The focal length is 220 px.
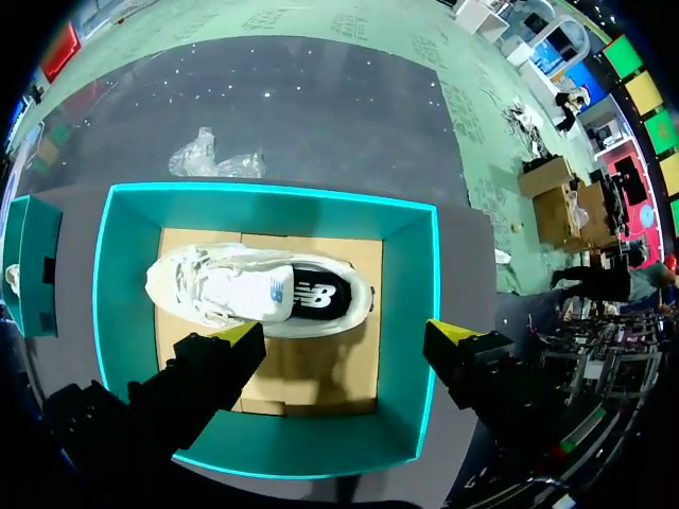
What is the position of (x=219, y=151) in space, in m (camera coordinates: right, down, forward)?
(-0.718, -0.533, 1.070)

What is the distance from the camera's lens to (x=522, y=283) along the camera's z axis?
142.5cm

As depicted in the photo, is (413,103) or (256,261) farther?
(413,103)

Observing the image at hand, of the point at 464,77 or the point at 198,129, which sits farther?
the point at 464,77

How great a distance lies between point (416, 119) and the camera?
145.4 cm

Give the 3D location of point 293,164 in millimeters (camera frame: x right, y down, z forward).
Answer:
(-281, -436, 1169)

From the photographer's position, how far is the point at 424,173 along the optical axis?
53.62 inches

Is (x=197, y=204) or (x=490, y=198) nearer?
(x=197, y=204)

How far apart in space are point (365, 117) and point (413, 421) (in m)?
1.571

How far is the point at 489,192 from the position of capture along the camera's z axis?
1489 mm

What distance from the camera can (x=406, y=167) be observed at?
1337 millimetres

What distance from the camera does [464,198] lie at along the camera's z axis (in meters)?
1.406

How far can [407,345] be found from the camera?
23.7 cm

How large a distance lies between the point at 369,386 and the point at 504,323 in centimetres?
160.2

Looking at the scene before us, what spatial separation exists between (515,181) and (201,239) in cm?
233.8

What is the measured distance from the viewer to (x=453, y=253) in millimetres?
385

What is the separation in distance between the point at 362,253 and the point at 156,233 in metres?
0.322
